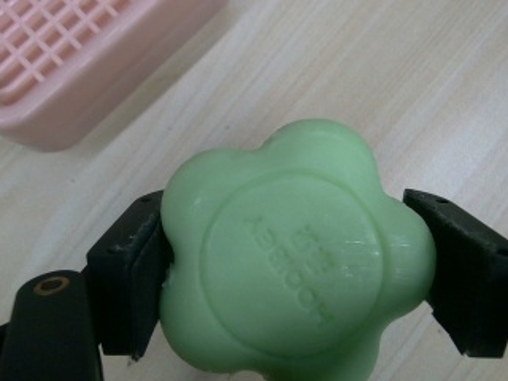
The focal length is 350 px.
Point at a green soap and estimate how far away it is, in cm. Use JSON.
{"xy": [304, 265], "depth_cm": 6.9}
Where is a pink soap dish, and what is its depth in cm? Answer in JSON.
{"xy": [35, 64], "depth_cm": 13.5}
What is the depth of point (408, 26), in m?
0.159
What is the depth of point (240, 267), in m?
0.070
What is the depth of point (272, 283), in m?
0.070
